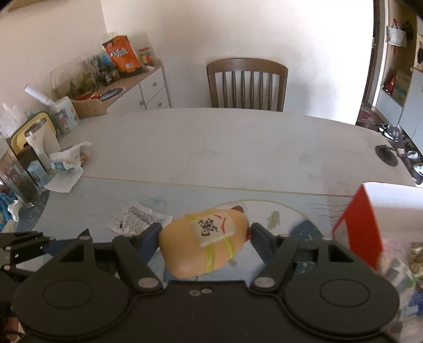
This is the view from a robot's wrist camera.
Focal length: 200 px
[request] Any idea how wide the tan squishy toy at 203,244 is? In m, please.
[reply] About 0.039 m.
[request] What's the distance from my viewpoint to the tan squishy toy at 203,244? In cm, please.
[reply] About 11.1 cm.
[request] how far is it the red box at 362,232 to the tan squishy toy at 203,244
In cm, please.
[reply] About 19.8 cm.
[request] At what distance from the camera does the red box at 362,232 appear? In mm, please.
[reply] About 173 mm.
